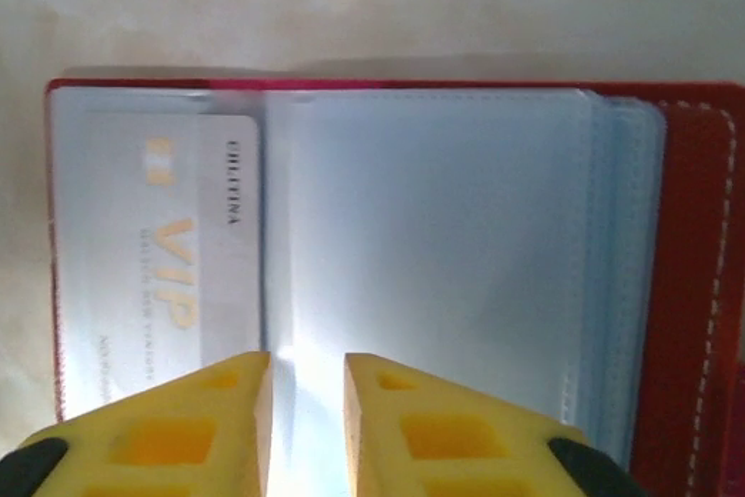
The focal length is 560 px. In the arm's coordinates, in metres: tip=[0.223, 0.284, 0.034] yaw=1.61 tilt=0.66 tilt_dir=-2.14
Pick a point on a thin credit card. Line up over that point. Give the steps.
Thin credit card: pixel (157, 234)
Where the gripper would land: (356, 346)
Error right in the image ~ -0.051 m
Error up in the image ~ 0.016 m
Image right, in the arm's axes = (cos(yaw), sin(yaw)) = (cos(1.61), sin(1.61)) = (-0.039, 0.999)
Image up, in the arm's axes = (-sin(yaw), cos(yaw)) = (-0.999, -0.039)
Move = error right * image right + error up * image up = -0.051 * (-0.039, 0.999) + 0.016 * (-0.999, -0.039) = (-0.014, -0.052) m
Goal = tip + move = (0.223, 0.284) + (-0.014, -0.052) = (0.209, 0.232) m
Length of the move = sqrt((-0.014)**2 + (-0.052)**2) = 0.054 m
Lined up to begin with (within 0.02 m)? 0.054 >= 0.02, so no
